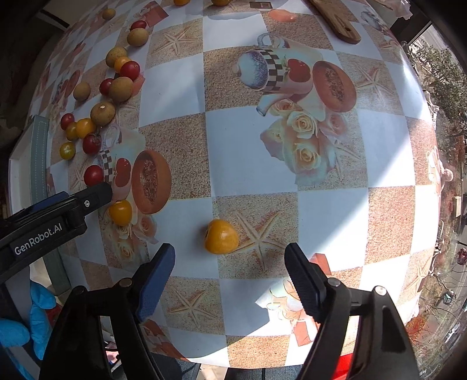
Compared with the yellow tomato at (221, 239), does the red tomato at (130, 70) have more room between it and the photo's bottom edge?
yes
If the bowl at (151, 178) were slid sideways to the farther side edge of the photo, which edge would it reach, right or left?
right
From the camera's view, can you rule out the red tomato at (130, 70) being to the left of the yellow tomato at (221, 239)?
no
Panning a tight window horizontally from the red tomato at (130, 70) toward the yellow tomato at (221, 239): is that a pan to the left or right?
right
